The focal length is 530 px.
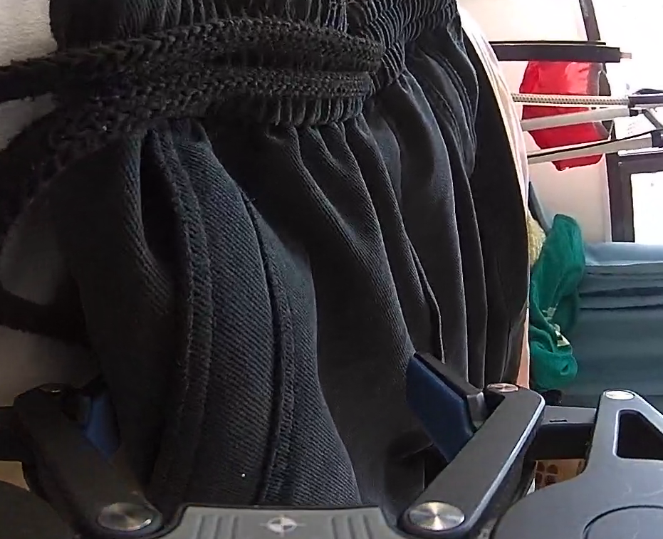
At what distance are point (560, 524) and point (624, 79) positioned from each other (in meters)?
2.238

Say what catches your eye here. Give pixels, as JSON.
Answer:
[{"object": "black trousers", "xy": [312, 238]}]

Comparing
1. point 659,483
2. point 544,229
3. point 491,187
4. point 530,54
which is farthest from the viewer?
point 544,229

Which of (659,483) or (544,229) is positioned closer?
(659,483)

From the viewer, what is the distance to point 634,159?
1866mm

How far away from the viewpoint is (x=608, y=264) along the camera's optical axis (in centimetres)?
183.7

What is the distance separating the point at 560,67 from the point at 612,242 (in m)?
0.861

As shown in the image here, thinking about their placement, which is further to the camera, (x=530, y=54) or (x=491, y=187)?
(x=530, y=54)

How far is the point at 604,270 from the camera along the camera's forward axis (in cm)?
185.2

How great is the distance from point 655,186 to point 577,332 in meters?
0.682

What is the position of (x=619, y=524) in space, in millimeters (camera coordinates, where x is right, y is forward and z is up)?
(39, 58, -34)

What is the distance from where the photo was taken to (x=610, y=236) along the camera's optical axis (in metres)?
1.941

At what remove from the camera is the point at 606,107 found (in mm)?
1284

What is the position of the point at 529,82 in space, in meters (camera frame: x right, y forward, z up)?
(0.606, 1.453, 0.550)

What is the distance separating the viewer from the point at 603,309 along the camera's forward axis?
1.927 metres

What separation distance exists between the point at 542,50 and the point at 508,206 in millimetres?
775

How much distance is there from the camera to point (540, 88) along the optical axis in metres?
1.442

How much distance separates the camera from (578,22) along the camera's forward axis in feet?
5.531
